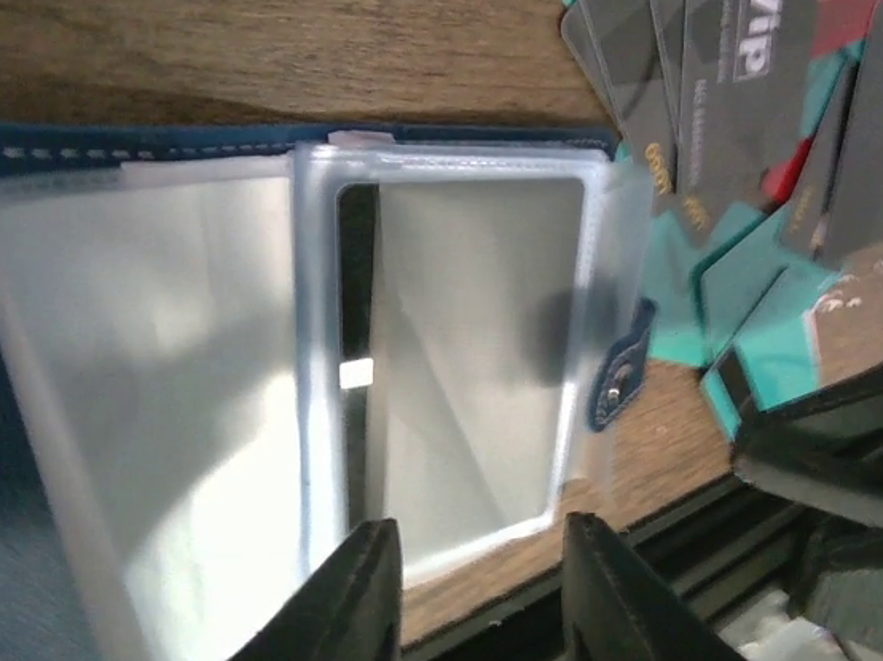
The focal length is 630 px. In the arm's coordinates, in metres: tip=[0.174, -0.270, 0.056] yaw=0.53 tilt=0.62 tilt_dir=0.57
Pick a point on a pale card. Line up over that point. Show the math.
Pale card: at (474, 354)
Where the gripper would land: (367, 438)
Offset right in the image: about 0.025 m
Offset up in the image: about 0.012 m
Image right, in the arm's axes = (cos(yaw), sin(yaw)) = (cos(0.53), sin(0.53)) = (0.863, 0.506)
Image up, in the arm's axes = (-sin(yaw), cos(yaw)) = (-0.506, 0.863)
Move = offset right * image right + offset up * image up = 0.025 * (0.863, 0.506) + 0.012 * (-0.506, 0.863) = (0.016, 0.023) m
Goal = tip + move = (0.174, -0.270) + (0.016, 0.023) = (0.190, -0.247) m
Distance to move = sqrt(0.016^2 + 0.023^2) = 0.028 m
Lined up already (within 0.02 m)? 0.028 >= 0.02, so no
